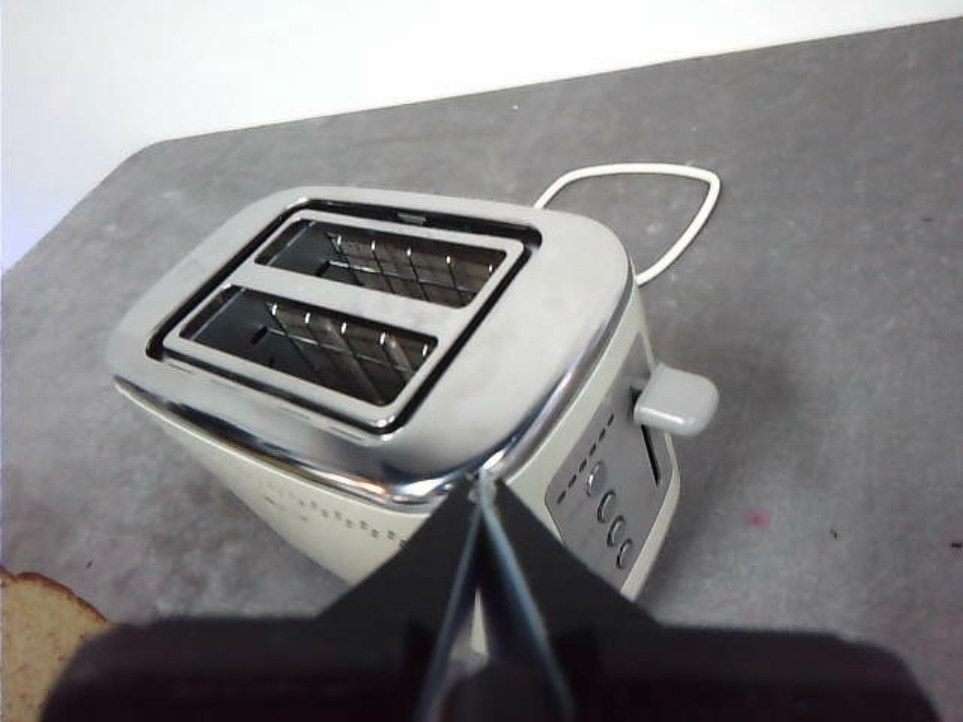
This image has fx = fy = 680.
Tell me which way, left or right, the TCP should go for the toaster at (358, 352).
Left
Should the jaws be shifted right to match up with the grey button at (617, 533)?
Yes
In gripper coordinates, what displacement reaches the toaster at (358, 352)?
63 millimetres left, then 40 millimetres down, then 182 millimetres forward
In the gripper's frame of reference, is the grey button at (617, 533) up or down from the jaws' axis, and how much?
104 millimetres down
